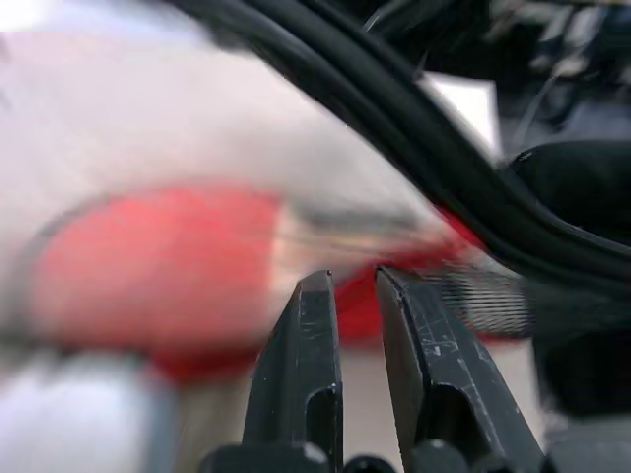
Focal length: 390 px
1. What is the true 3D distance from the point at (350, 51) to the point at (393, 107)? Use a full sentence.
The vector from the point at (350, 51) to the point at (393, 107) has a length of 17 millimeters.
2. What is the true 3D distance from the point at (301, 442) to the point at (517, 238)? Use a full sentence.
The vector from the point at (301, 442) to the point at (517, 238) has a length of 90 millimeters.
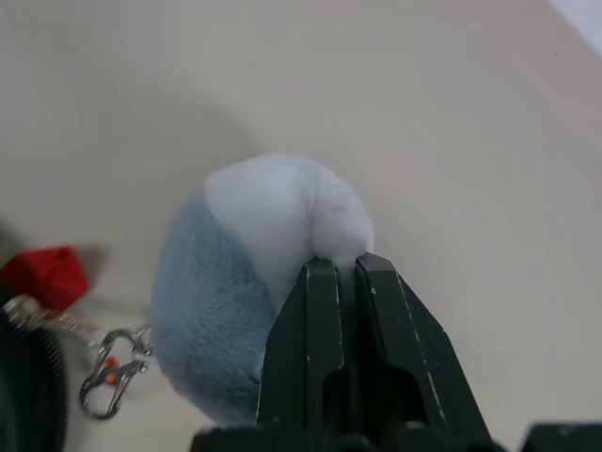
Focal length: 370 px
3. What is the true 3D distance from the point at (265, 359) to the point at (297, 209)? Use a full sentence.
The vector from the point at (265, 359) to the point at (297, 209) has a length of 43 millimeters.
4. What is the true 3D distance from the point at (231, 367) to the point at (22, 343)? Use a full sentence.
The vector from the point at (231, 367) to the point at (22, 343) has a length of 93 millimeters.
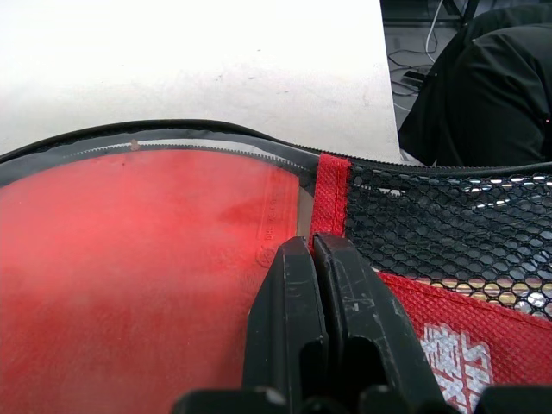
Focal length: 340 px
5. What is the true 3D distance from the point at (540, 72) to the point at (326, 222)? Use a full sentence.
The vector from the point at (540, 72) to the point at (326, 222) has a length of 580 millimeters.
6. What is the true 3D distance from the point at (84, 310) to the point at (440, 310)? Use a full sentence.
The vector from the point at (84, 310) to the point at (440, 310) has a length of 103 millimeters.
